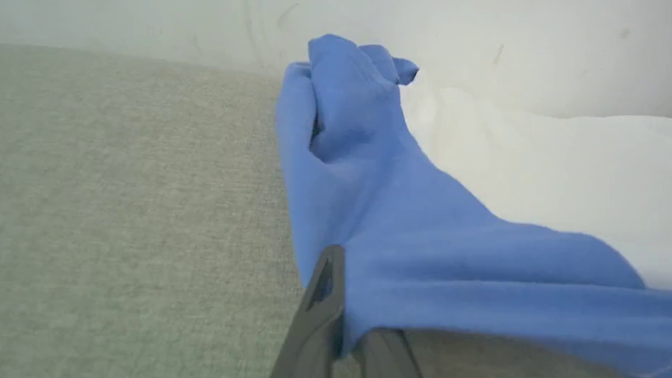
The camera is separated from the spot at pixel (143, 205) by 17.2 cm.
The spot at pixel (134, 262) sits 14.7 cm from the camera.
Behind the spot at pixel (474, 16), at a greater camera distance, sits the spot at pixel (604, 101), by 5.2 cm.
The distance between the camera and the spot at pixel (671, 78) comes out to 35.7 cm.
